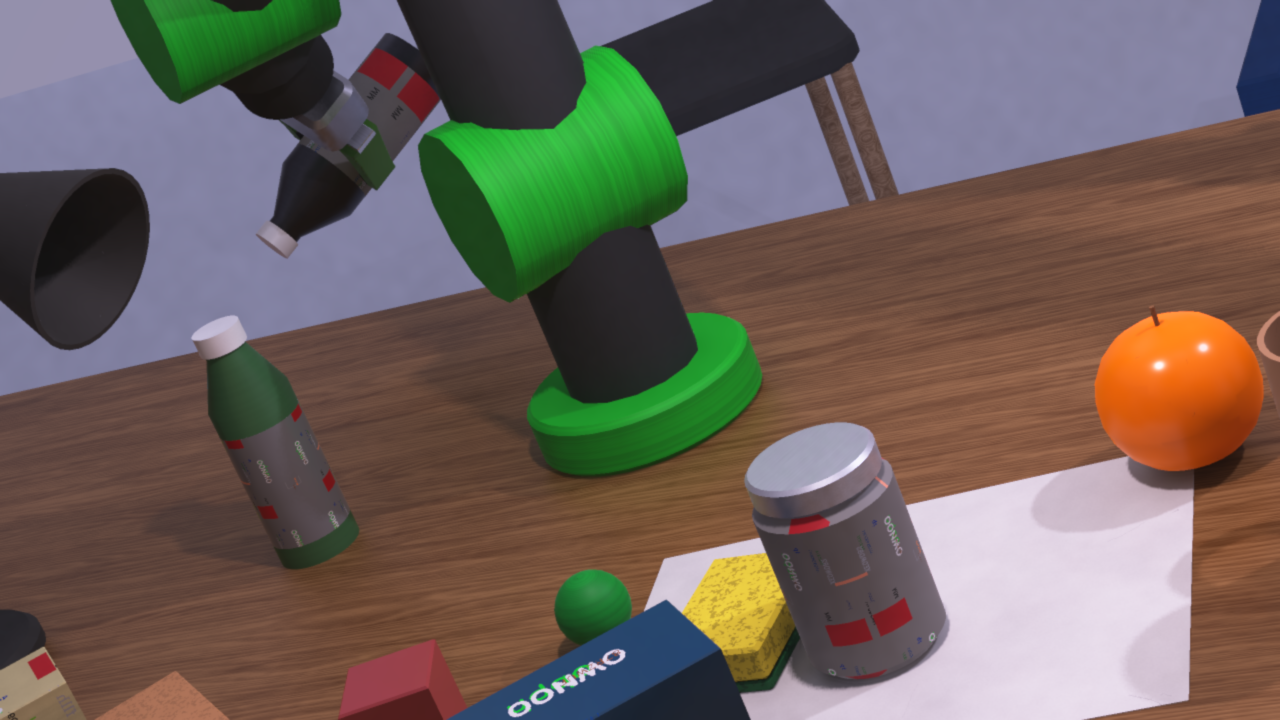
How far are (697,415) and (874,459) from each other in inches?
12.92

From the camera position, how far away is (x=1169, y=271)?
1.380m

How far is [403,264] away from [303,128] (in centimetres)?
247.7

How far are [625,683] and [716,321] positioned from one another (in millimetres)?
465

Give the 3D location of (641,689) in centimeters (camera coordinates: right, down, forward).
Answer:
(0.1, 14.2, 103.1)

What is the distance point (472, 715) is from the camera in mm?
1066

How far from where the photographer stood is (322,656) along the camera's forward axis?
52.71 inches

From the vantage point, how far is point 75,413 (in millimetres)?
1896

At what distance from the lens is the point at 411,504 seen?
1484 mm

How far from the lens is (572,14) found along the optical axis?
5331 millimetres

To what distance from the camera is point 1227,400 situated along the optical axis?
112.6 centimetres

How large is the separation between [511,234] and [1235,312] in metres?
0.401

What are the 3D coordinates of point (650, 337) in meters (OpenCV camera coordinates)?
(0.006, -0.013, 1.407)

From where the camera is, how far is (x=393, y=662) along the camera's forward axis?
1.190 metres

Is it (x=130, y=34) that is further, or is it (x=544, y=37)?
(x=130, y=34)

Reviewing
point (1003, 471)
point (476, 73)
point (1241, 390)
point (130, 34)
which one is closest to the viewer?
point (1241, 390)

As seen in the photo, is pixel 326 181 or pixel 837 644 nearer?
pixel 837 644

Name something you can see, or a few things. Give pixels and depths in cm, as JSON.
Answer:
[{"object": "ball", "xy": [591, 605], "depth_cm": 120.4}]
